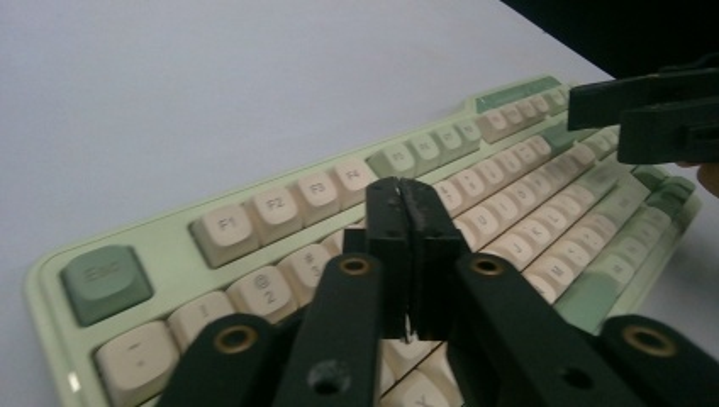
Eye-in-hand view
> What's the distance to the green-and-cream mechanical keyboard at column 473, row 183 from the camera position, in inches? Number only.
7.2
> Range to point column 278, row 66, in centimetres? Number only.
26.2
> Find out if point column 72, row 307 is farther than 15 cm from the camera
no
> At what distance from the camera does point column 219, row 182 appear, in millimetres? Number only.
184
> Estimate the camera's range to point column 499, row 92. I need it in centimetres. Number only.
26.3
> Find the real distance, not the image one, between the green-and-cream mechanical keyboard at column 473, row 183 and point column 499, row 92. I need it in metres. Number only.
0.116
